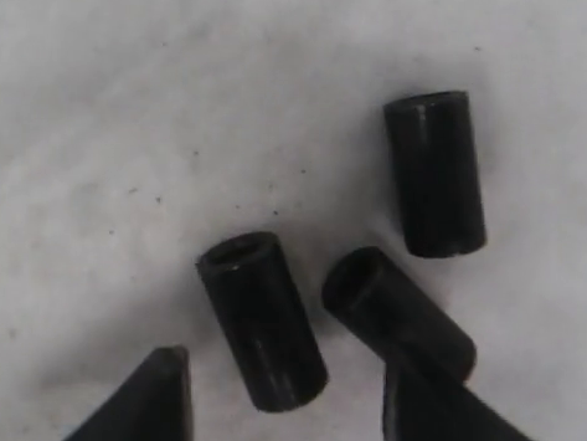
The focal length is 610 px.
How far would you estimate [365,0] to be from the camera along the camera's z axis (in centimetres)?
13.2

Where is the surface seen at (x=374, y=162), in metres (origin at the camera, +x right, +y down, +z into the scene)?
(0.018, -0.013, 0.140)

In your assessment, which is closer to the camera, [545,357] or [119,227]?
[119,227]

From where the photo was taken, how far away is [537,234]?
157 mm

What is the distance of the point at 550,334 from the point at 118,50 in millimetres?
128

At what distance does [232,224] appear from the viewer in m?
0.133

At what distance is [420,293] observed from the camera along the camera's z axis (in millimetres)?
138

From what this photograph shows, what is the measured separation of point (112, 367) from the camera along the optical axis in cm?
13.1

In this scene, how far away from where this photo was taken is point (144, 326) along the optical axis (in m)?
0.131

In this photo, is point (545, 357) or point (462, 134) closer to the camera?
point (462, 134)

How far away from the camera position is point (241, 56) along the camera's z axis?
0.415 ft

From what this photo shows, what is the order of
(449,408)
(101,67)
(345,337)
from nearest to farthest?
1. (449,408)
2. (101,67)
3. (345,337)

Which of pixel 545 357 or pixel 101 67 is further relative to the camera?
pixel 545 357

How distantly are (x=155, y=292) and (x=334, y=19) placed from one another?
0.070 metres

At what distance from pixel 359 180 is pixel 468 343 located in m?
0.045

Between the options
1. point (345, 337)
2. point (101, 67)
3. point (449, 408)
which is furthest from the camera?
point (345, 337)

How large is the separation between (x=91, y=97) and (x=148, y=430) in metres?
0.066

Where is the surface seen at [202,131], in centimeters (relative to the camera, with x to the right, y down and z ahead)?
(-1.9, -1.9, 12.7)

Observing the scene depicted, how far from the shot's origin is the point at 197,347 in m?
0.135

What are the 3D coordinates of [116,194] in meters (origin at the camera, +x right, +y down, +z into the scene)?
(-0.036, -0.005, 0.124)

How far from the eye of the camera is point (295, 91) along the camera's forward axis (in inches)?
5.17

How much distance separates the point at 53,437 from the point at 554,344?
0.125 meters

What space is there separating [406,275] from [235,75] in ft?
0.190
